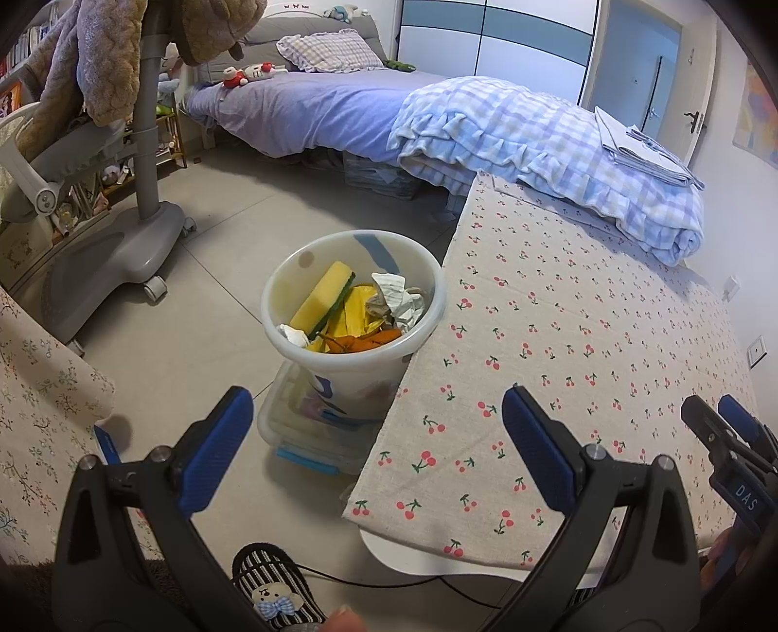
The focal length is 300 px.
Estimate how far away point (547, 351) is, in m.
0.259
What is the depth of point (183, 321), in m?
0.614
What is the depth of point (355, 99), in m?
0.694
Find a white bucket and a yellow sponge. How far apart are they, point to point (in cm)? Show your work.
White bucket: pixel (358, 385), depth ≈ 27.9 cm
Yellow sponge: pixel (325, 299), depth ≈ 30.3 cm
Offset across the image ≈ 8.9 cm
Depth offset = 30.3 − 27.9 = 2.4 cm
Straight-line distance = √(offset across the image² + depth offset²) = √(8.9² + 2.4²) = 9.2 cm
